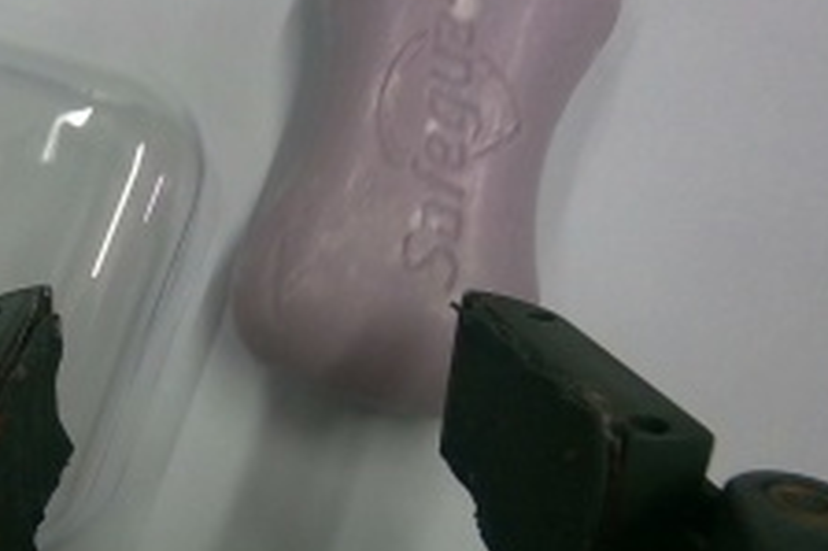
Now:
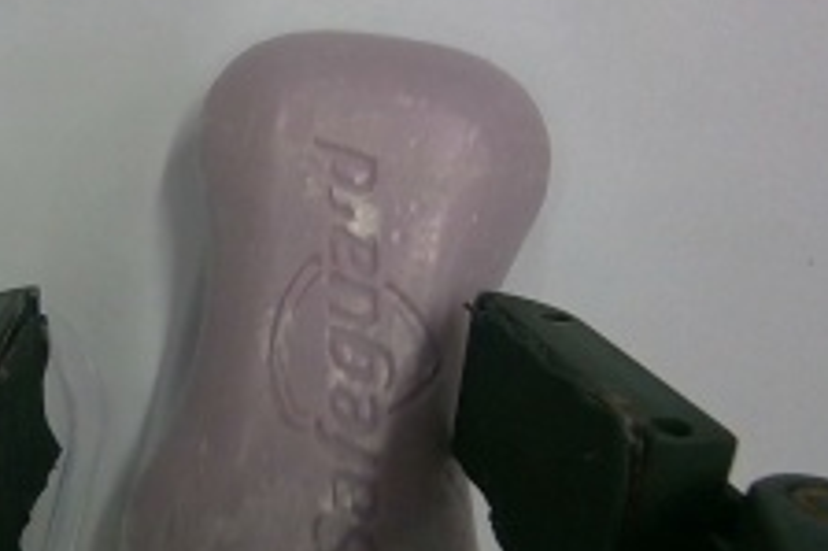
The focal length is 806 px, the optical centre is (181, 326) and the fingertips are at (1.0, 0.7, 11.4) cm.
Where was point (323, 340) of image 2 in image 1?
[423, 97]
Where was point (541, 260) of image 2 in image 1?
[615, 77]
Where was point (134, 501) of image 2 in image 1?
[249, 238]
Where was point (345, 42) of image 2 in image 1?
out of view
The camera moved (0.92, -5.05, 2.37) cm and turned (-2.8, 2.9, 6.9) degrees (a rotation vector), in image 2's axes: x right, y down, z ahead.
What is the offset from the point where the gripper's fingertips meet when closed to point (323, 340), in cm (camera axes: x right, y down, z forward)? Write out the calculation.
Match in image 1: (423, 97)
Lens distortion: small
With the camera's turn undone = (423, 97) rotated by (2.8, -2.9, -6.9) degrees = (351, 32)
Parallax in y = 32 - 340 = -308 px
Pixels from centre = 32 - 326 = -294 px
Depth = (focal length * move down - pixels from centre * move ahead) / parallax = (806 * (-5.05) - (-294) * 2.37) / (-308) = (-4070.3 - (-696.78)) / (-308) = -3373.52 / (-308) = 11.0 cm
Right of the camera = (x - centre x) * depth / focal length = (323 - 181) * 11.0 / 806 = 1.9 cm
Down from the camera = (y - centre y) * depth / focal length = (340 - 326) * 11.0 / 806 = 0.2 cm
Offset = (right, down, depth) - fingertips = (1.9, 0.2, 11.0) - (1.0, 0.7, 11.4) = (0.9, -0.5, -0.4) cm
Between the fingers? yes
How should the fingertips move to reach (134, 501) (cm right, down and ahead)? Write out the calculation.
Match in image 1: (249, 238)
Lens distortion: small
With the camera's turn undone = (249, 238) rotated by (2.8, -2.9, -6.9) degrees = (195, 193)
Parallax in y = 193 - 501 = -308 px
Pixels from centre = 193 - 326 = -133 px
Depth = (focal length * move down - pixels from centre * move ahead) / parallax = (806 * (-5.05) - (-133) * 2.37) / (-308) = (-4070.3 - (-315.21)) / (-308) = -3755.09 / (-308) = 12.2 cm
Right of the camera = (x - centre x) * depth / focal length = (134 - 181) * 12.2 / 806 = -0.7 cm
Down from the camera = (y - centre y) * depth / focal length = (501 - 326) * 12.2 / 806 = 2.6 cm
Offset = (right, down, depth) - fingertips = (-0.7, 2.6, 12.2) - (1.0, 0.7, 11.4) = (-1.7, 1.9, 0.8) cm
Between the fingers? no
